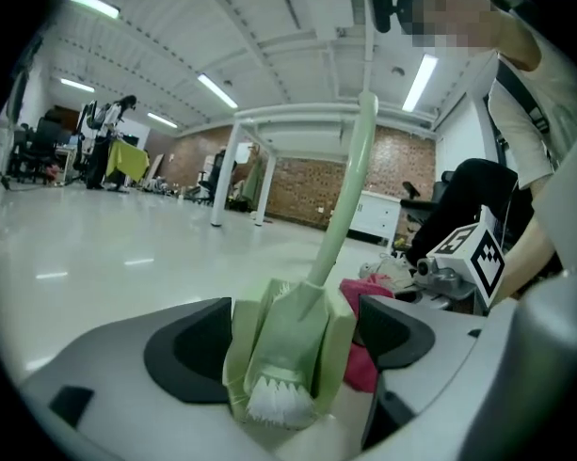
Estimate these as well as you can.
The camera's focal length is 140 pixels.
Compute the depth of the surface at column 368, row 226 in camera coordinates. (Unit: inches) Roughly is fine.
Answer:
80in
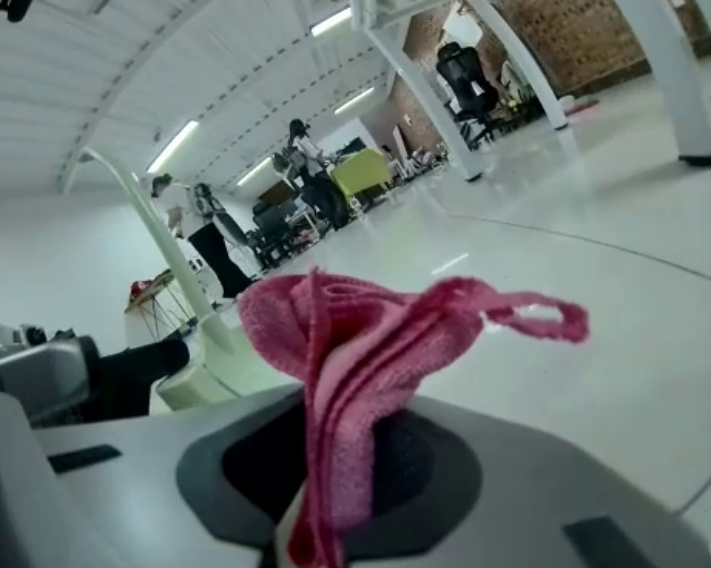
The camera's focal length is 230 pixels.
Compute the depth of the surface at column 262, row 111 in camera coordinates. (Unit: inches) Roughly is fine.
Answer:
149in
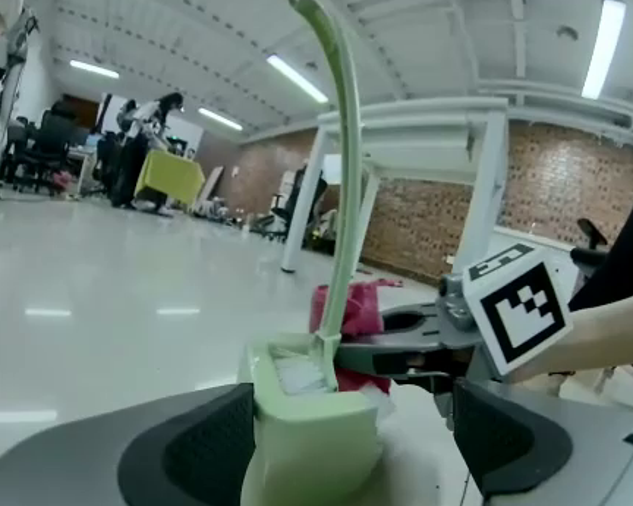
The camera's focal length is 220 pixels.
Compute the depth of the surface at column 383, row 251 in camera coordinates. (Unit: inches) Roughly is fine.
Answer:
119in
